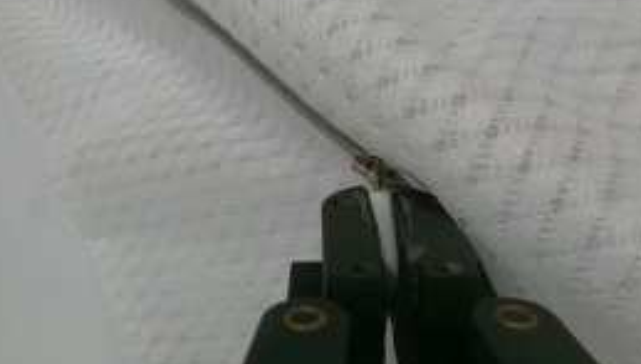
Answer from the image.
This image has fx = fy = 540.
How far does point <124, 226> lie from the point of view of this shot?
About 148 millimetres.
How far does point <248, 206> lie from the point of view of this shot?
About 125 millimetres.
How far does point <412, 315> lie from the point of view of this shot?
About 77 millimetres.
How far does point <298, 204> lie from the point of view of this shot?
About 118 millimetres.
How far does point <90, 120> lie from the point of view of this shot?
About 167 millimetres.
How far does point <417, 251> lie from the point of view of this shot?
About 78 millimetres.
